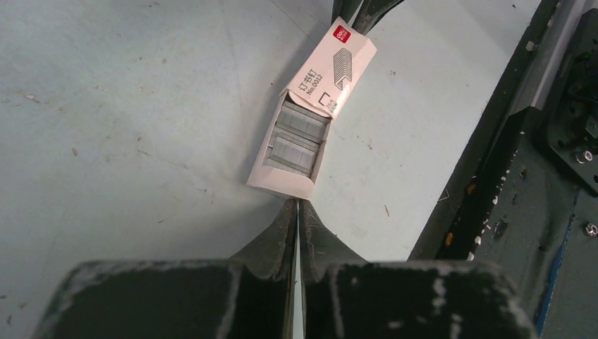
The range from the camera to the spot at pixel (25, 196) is 119 millimetres.
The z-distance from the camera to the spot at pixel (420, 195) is 184 millimetres.
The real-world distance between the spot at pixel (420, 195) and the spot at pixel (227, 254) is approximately 118 millimetres.
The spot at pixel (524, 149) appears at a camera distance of 223 millimetres.
